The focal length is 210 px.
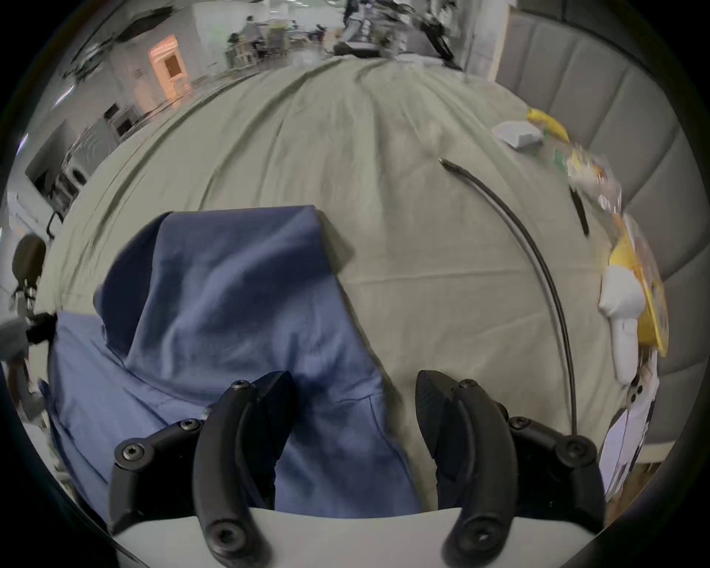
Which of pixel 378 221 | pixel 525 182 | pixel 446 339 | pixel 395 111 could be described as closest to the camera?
pixel 446 339

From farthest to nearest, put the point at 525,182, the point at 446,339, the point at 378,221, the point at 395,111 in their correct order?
the point at 395,111 > the point at 525,182 > the point at 378,221 > the point at 446,339

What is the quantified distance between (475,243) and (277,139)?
18.2cm

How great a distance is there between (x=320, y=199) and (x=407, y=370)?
112 mm

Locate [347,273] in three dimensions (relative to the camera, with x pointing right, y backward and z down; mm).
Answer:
(-4, -111, -6)

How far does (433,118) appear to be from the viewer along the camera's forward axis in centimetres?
16.8

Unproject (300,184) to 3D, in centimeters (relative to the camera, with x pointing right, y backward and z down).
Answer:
(-3.7, -12.9, -6.8)

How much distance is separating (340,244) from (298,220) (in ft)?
0.103

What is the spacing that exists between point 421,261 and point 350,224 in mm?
46

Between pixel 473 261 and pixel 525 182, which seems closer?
pixel 473 261

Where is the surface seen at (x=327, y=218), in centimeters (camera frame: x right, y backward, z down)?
(-1.7, -12.1, -3.9)

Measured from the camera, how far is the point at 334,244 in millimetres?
118

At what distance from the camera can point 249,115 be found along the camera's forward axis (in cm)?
17.8

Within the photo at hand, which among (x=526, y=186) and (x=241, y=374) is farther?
(x=526, y=186)

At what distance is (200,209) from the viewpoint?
126mm

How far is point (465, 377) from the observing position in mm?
89

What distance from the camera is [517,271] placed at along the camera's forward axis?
0.108 metres

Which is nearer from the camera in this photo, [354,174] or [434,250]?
[434,250]

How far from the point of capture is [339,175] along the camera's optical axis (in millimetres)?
132

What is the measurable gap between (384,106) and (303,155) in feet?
0.405

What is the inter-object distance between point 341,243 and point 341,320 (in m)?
0.042

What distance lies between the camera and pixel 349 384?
9.9 centimetres

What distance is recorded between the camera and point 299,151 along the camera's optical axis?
0.144 m
